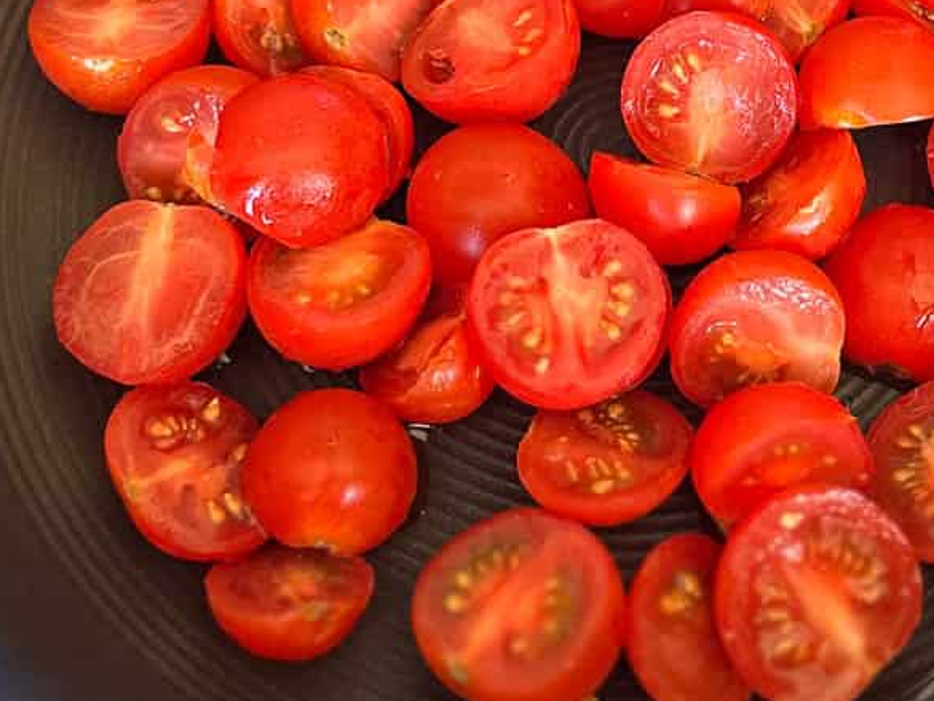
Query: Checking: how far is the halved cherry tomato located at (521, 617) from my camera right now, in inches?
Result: The camera sees the halved cherry tomato located at (521, 617) at a depth of 16.4 inches.
